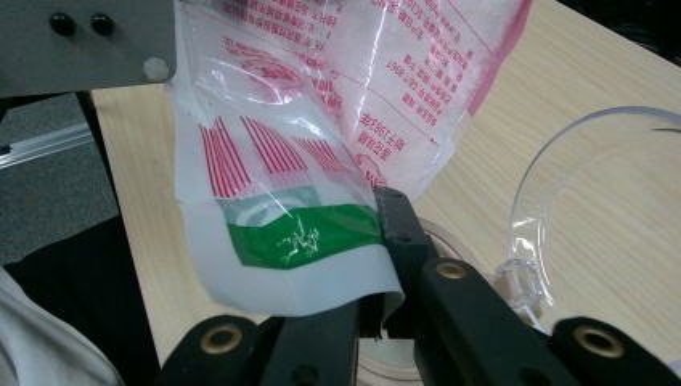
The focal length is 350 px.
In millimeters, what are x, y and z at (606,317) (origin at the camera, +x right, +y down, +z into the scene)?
(181, 85, 235)

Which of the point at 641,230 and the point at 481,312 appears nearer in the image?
the point at 481,312

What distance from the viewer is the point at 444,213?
0.282m

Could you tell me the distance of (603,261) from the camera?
10.21 inches

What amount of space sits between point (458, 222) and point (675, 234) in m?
0.170

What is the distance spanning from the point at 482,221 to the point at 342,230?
228 millimetres

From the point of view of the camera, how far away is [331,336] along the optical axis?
6.1 centimetres

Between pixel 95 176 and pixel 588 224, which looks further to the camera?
pixel 95 176

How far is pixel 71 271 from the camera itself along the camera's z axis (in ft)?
1.074

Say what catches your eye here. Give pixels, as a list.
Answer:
- green band [301, 234]

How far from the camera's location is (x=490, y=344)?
0.184 feet

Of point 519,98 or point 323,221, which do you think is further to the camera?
point 519,98

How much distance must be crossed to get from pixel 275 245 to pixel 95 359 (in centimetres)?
30.0

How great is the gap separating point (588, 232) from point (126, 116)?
42.8cm

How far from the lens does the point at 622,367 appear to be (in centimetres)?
5.4

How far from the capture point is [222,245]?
0.077m

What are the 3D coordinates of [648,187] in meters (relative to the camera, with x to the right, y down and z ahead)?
(0.267, -0.005, 0.300)

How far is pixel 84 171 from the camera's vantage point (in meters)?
1.098
